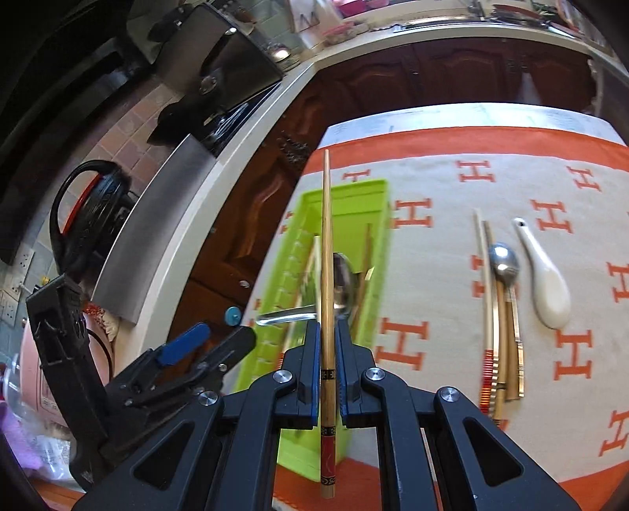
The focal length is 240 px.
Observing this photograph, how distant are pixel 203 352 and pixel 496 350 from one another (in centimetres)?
43.5

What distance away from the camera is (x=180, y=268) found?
0.32 m

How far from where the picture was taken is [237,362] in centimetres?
14.8

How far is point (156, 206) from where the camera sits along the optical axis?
1.079 feet

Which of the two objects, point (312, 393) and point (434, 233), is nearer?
point (312, 393)

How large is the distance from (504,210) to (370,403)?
10.16 inches

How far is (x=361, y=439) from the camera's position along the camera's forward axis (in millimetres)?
180

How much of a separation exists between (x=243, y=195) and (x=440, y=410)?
0.49 m

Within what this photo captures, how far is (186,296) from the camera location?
1.152ft

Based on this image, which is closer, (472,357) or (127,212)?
(472,357)

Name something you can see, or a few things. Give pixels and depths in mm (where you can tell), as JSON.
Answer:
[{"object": "tray", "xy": [346, 193], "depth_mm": 286}, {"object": "wooden chopstick", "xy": [326, 244], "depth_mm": 146}, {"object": "metal spoon", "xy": [505, 263], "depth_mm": 181}, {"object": "white ceramic spoon", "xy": [548, 283]}]

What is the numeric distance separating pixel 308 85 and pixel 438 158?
1.996 feet

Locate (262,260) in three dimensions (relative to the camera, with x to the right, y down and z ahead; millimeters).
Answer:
(-137, -21, 510)

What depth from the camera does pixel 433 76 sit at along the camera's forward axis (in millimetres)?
568

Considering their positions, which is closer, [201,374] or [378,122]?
[201,374]

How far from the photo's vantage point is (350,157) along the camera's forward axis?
380 millimetres

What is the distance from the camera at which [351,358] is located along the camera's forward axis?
9.0 centimetres

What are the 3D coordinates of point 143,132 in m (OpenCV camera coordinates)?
(-0.716, -0.541, 0.628)
